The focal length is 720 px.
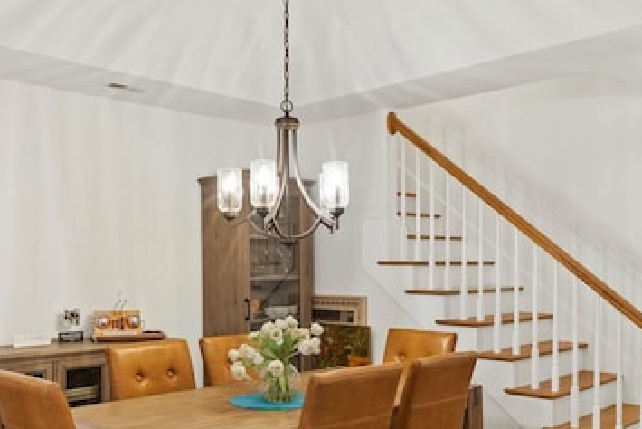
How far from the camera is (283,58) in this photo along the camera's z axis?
4851mm

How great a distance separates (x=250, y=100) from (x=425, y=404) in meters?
2.65

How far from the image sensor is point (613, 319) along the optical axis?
4.94m

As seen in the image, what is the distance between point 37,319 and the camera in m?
4.18

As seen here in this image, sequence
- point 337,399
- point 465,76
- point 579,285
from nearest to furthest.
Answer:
point 337,399, point 465,76, point 579,285

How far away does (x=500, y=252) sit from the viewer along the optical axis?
5.34 m

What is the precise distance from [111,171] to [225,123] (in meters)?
1.03

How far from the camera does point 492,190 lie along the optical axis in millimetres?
5658

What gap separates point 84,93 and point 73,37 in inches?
28.1

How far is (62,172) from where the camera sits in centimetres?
438

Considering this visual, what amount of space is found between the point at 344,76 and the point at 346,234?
1269mm

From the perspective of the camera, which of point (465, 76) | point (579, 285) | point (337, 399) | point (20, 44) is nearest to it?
point (337, 399)

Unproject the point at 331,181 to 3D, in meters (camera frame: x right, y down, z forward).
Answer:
(0.04, -0.13, 2.94)

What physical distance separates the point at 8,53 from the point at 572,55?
2.93m

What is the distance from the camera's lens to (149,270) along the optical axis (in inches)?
189

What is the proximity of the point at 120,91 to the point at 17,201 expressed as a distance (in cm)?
92

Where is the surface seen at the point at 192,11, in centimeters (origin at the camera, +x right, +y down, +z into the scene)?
(-75, -117, 427)

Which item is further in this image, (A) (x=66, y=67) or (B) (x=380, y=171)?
(B) (x=380, y=171)

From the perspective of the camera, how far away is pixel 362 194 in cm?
540

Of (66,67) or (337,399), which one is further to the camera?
(66,67)

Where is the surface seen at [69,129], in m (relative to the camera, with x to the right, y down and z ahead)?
(-1.55, -0.52, 4.45)

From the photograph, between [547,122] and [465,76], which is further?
[547,122]

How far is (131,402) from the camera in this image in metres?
2.93
